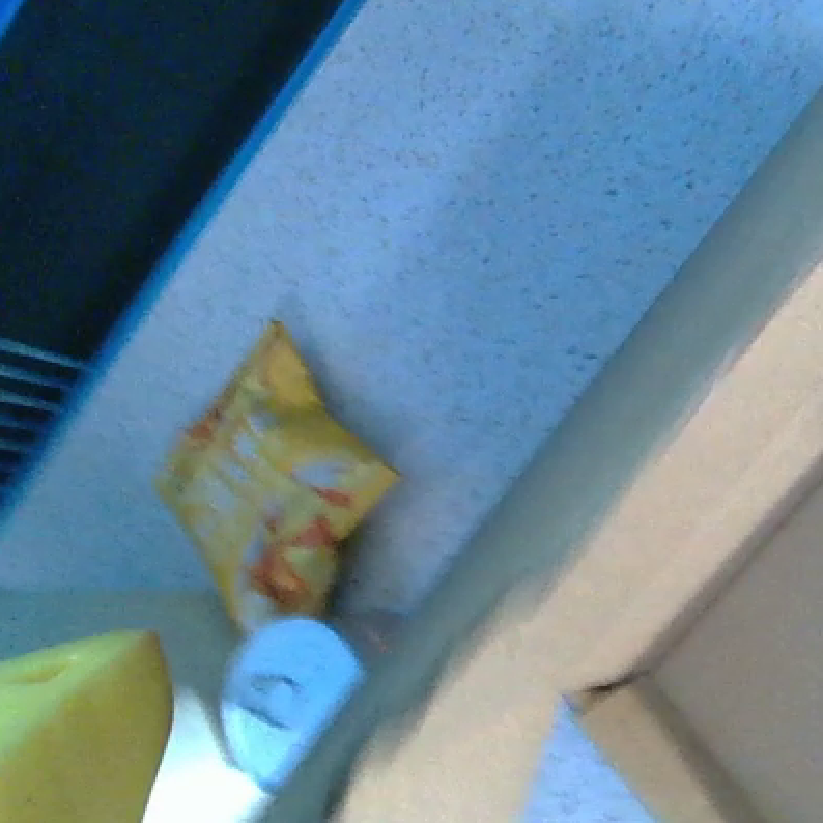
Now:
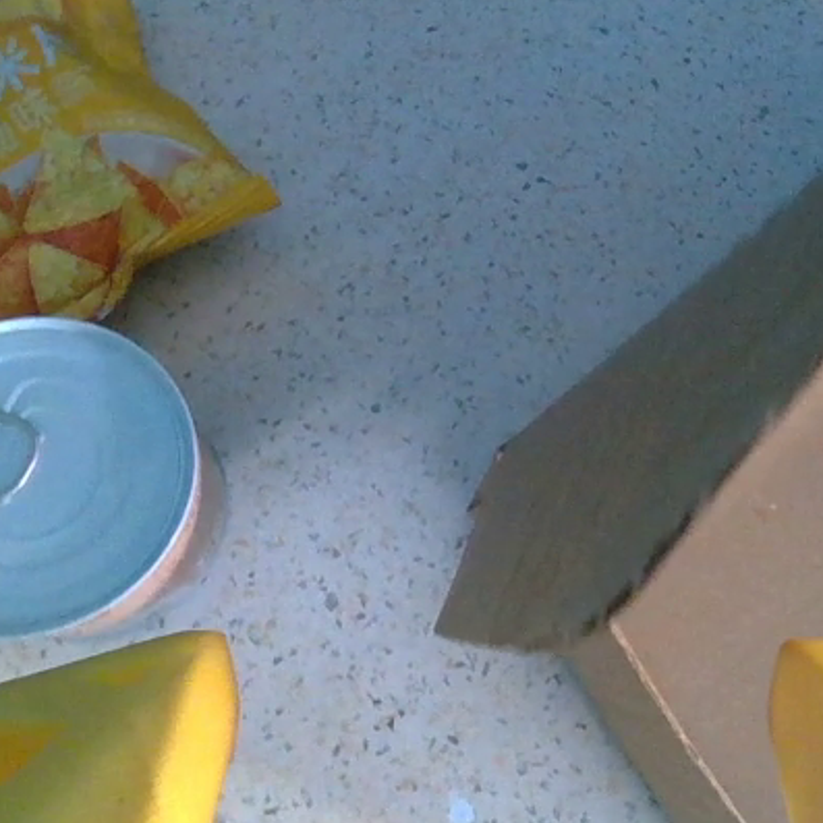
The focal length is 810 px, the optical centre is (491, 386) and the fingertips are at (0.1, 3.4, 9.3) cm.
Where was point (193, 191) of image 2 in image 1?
[353, 486]
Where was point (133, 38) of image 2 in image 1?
[306, 379]
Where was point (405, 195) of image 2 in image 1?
[497, 410]
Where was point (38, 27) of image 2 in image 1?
[249, 417]
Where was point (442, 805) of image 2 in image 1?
out of view
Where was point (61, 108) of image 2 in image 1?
[274, 462]
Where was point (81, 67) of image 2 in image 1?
[276, 433]
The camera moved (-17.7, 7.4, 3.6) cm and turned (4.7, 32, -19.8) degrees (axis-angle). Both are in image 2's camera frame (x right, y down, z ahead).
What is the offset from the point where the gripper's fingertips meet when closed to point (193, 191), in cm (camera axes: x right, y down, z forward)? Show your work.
Same point in image 1: (353, 486)
Lens distortion: small
Corrected for the turn = (353, 486) rotated by (-4.7, -32, 19.8) degrees = (-280, 431)
Shift in x = -280 − 193 = -473 px
Pixels from centre = -280 − 491 = -771 px
Depth = (focal length × move right − pixels from centre × move ahead) / shift = (810 × (-17.7) − (-771) × 3.6) / (-473) = (-14337 − (-2775.6)) / (-473) = -11561.4 / (-473) = 24.4 cm
Right of the camera = (x − centre x) × depth / focal length = (193 − 491) × 24.4 / 810 = -9.0 cm
Down from the camera = (y − centre y) × depth / focal length = (191 − 386) × 24.4 / 810 = -5.9 cm
From the fingertips = (right, down, depth) − fingertips = (-9.0, -5.9, 24.4) − (0.1, 3.4, 9.3) = (-9.1, -9.3, 15.1) cm
Would closing now pinch that exact spot? no
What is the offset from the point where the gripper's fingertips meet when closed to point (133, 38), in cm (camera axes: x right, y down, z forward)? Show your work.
Same point in image 1: (306, 379)
Lens distortion: small
Corrected for the turn = (306, 379) rotated by (-4.7, -32, 19.8) degrees = (-295, 272)
Shift in x = -295 − 133 = -428 px
Pixels from centre = -295 − 491 = -786 px
Depth = (focal length × move right − pixels from centre × move ahead) / shift = (810 × (-17.7) − (-786) × 3.6) / (-428) = (-14337 − (-2829.6)) / (-428) = -11507.4 / (-428) = 26.9 cm
Right of the camera ≈ -12.0 cm
Down from the camera ≈ -11.7 cm
From the fingertips = (right, down, depth) − fingertips = (-12.0, -11.7, 26.9) − (0.1, 3.4, 9.3) = (-12.1, -15.1, 17.6) cm
Would closing now pinch that exact spot? no
